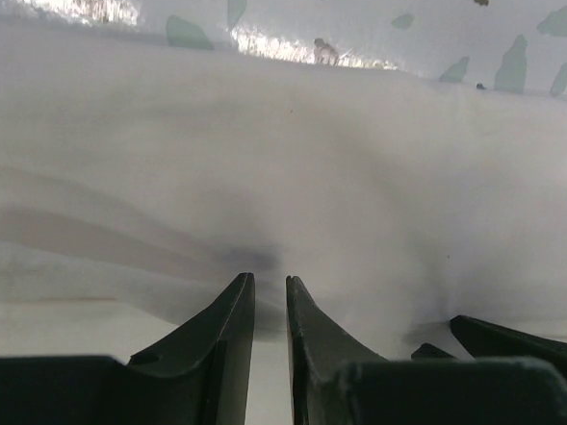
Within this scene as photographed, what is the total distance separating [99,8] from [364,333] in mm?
175

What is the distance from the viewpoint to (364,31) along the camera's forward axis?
13.9cm

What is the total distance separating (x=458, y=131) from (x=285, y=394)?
0.153 m

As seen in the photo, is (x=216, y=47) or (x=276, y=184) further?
(x=276, y=184)

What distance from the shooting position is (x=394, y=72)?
0.146 m

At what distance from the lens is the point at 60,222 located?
14.0 cm

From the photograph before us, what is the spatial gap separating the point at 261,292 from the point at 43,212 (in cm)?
9.1

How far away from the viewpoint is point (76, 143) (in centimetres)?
13.1

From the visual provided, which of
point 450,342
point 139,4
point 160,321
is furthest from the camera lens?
point 450,342

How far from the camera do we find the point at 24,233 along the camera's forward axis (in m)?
0.138

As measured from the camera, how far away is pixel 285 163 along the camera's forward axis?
0.490 ft

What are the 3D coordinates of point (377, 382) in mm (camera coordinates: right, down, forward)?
(8, 15, 32)

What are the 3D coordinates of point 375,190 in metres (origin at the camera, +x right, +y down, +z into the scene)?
(0.040, -0.009, 0.162)

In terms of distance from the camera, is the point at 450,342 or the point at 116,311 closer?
the point at 116,311

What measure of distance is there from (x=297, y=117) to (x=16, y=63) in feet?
0.308

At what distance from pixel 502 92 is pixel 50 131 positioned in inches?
6.99

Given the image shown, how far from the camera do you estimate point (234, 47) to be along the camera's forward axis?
13.2 centimetres

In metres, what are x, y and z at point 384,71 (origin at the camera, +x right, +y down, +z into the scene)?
(0.039, -0.055, 0.145)

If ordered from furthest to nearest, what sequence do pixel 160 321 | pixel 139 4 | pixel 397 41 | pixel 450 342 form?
pixel 450 342 > pixel 160 321 > pixel 397 41 > pixel 139 4

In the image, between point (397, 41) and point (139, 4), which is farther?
point (397, 41)

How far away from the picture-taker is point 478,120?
0.161 m

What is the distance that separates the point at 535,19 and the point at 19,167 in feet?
0.673

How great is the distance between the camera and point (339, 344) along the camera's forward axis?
3.14 inches
